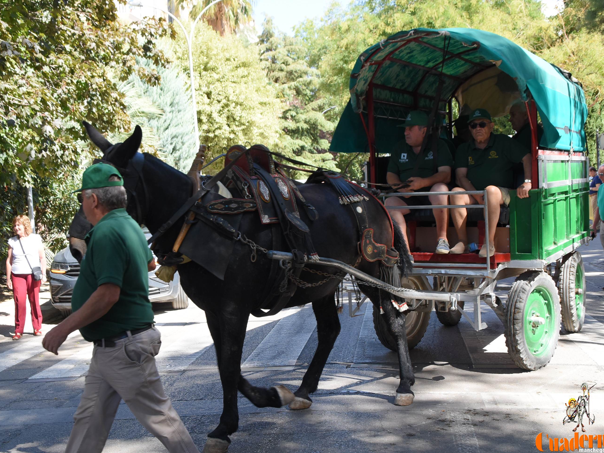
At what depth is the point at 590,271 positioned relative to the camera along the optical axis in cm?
1366

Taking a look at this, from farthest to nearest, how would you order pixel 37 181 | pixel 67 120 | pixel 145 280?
pixel 37 181
pixel 67 120
pixel 145 280

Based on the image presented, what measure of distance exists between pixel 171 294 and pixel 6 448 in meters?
5.98

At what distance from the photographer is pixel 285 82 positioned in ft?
164

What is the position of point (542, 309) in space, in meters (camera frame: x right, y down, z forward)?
(2.35, 0.81, 6.01)

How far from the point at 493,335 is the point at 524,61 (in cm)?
337

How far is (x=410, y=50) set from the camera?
6.46 m

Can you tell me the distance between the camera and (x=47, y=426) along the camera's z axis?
16.1 feet

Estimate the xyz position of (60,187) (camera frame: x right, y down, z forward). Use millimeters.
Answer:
(-5923, -953, 14938)

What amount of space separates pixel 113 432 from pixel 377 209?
295 cm

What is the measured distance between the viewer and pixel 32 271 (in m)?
8.96

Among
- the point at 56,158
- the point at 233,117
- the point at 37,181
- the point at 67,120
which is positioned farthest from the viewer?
the point at 233,117

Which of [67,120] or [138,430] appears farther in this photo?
[67,120]

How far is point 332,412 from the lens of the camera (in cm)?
492

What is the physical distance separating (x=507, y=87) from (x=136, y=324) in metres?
5.35

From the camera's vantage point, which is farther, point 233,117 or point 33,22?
point 233,117

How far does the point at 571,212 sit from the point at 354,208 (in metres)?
3.36

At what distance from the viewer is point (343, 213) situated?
17.2 feet

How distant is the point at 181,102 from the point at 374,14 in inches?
368

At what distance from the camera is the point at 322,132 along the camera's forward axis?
166 ft

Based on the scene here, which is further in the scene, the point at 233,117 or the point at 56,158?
the point at 233,117

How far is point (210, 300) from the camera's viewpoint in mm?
4183

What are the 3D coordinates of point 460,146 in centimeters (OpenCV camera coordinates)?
(165, -83, 638)
